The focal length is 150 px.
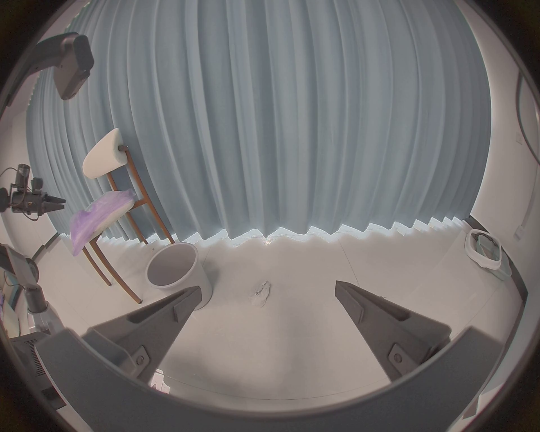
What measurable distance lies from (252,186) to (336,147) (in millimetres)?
456

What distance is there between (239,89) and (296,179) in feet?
1.610

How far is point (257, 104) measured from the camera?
50.6cm

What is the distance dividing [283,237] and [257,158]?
1.502 ft

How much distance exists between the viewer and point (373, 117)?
490 mm

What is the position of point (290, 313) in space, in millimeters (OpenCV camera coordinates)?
(78, 368, 488)

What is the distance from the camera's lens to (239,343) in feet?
1.301

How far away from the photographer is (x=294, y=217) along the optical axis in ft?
2.721

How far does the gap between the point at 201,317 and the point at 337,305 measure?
0.541 metres

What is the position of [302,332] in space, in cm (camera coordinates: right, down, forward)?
(11.7, 40.9, 42.6)

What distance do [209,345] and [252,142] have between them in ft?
2.738

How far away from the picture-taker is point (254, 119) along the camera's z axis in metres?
0.539

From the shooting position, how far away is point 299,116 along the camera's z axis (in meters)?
0.525

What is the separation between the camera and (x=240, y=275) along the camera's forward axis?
642 millimetres

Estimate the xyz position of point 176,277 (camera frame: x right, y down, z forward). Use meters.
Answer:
(-0.456, 0.295, 0.604)

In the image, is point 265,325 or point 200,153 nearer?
point 265,325

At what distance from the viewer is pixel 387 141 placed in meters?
0.544

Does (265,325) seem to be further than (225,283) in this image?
No

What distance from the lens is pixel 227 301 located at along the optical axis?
53.4 cm

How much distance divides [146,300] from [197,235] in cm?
49.6

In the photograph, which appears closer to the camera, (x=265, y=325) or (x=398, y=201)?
(x=265, y=325)
